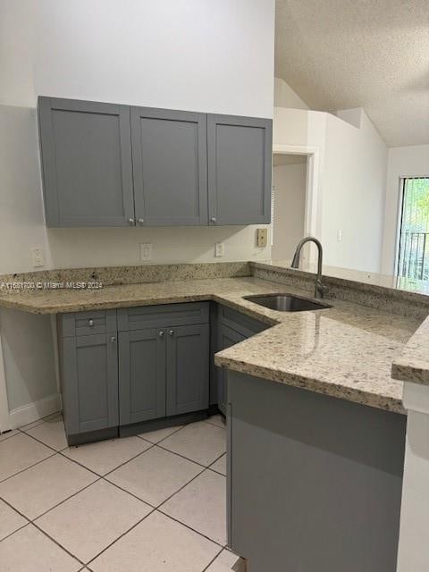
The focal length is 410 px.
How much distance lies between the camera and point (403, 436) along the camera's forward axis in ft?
3.48

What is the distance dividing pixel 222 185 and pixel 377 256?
385 cm

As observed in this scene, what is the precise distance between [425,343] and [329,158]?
3804 millimetres

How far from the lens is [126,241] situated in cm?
291

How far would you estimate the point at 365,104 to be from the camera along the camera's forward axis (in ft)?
15.5

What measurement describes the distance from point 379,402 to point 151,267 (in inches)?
85.2

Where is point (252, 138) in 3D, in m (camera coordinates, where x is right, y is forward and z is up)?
(0.26, 2.84, 1.02)

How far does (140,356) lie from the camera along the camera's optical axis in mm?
2471

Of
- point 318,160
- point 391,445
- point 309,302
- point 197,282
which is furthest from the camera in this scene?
point 318,160

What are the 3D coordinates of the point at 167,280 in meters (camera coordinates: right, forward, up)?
(-0.35, 3.03, 0.04)

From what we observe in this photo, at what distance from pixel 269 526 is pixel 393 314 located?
1178 mm

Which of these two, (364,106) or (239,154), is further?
(364,106)

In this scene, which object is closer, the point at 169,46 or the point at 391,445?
the point at 391,445

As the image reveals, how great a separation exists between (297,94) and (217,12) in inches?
88.6

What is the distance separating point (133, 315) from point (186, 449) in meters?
0.84

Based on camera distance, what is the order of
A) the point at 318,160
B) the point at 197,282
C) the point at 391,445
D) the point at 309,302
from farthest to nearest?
the point at 318,160 > the point at 197,282 > the point at 309,302 > the point at 391,445

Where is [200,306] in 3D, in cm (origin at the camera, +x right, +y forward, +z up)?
(-9, 258, -13)

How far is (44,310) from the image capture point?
7.23ft

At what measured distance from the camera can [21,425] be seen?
2.68 metres

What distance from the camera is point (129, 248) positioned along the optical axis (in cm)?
293

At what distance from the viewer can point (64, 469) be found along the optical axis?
2.22 m

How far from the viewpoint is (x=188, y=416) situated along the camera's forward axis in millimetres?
2680

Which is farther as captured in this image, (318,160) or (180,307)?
(318,160)
